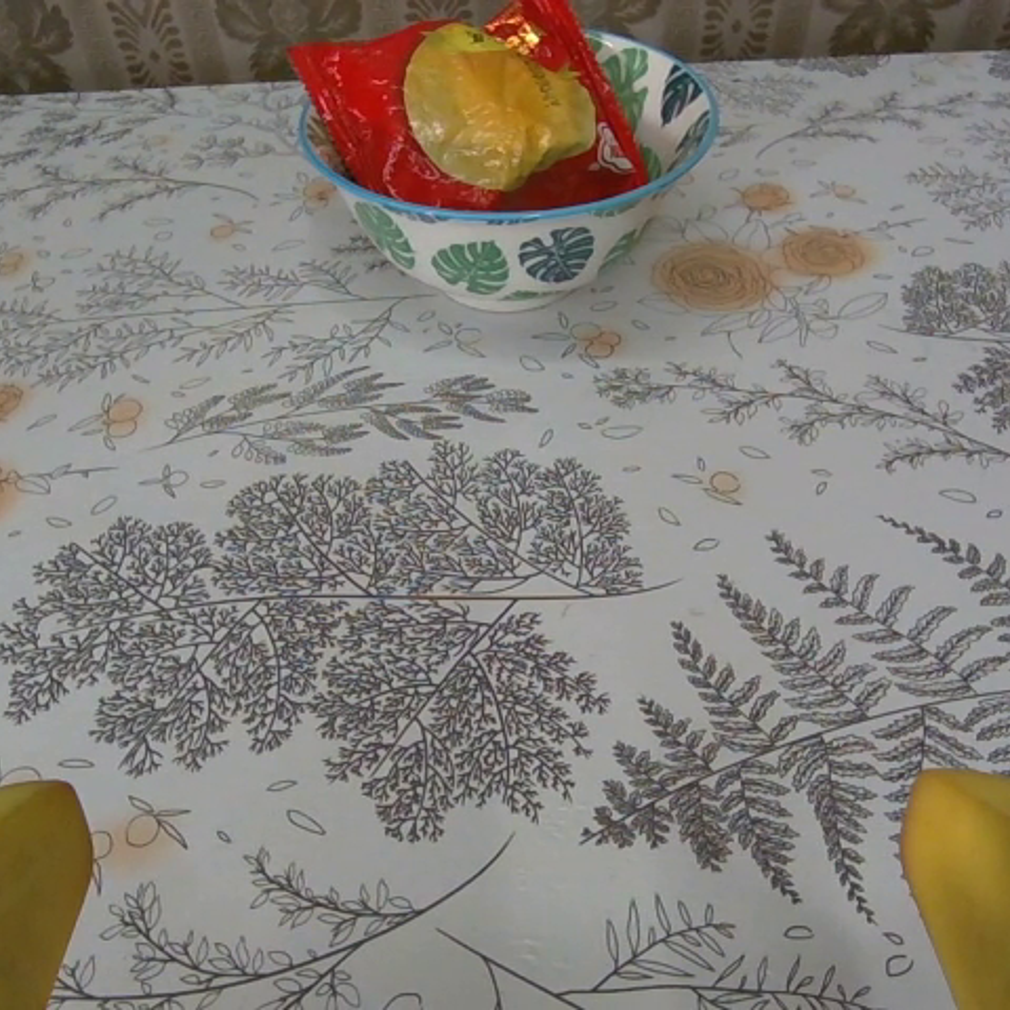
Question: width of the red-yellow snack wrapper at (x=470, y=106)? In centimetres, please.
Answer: Approx. 5.5 centimetres

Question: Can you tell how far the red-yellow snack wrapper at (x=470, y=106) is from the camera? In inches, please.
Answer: Approx. 9.6 inches

